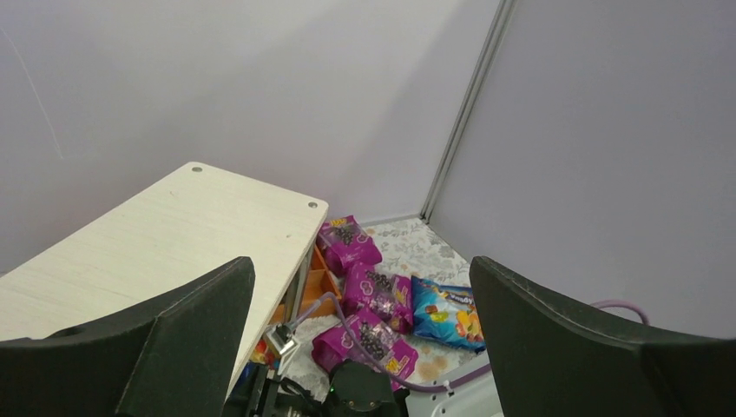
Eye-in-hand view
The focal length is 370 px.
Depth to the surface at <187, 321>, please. About 0.092 meters.
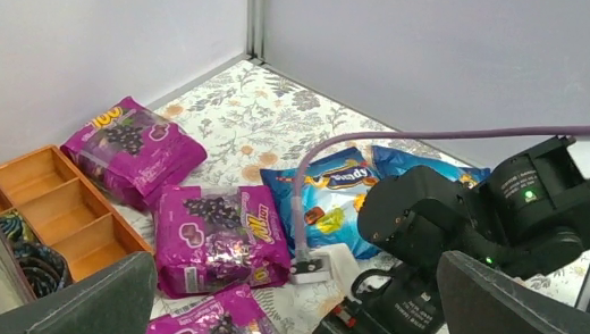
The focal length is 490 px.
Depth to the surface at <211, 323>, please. About 0.483 meters.
